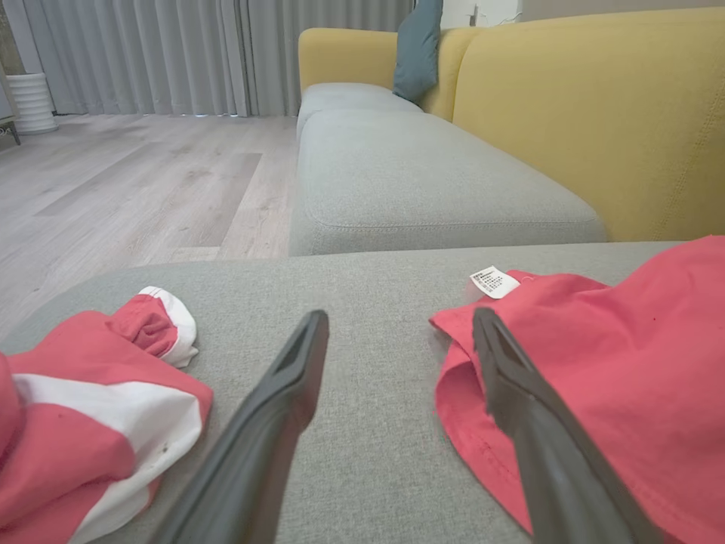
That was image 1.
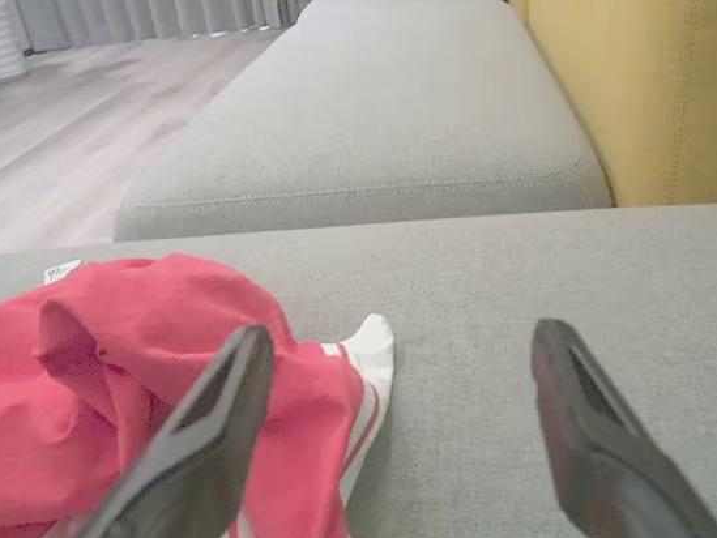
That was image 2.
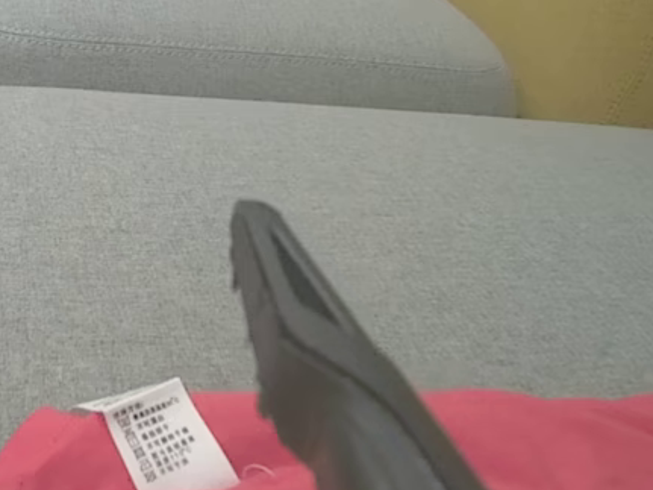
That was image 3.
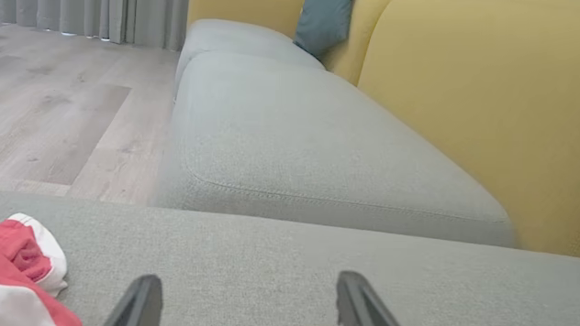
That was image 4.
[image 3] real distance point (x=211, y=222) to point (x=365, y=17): 426mm.
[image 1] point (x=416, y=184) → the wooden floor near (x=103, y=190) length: 1596mm.
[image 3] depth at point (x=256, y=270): 96mm.
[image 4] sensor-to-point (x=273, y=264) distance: 368mm.
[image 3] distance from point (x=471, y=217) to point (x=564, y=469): 166mm.
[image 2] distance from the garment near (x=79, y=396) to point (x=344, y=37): 1129mm.
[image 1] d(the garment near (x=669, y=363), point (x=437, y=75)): 1728mm.
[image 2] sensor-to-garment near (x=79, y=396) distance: 240mm.
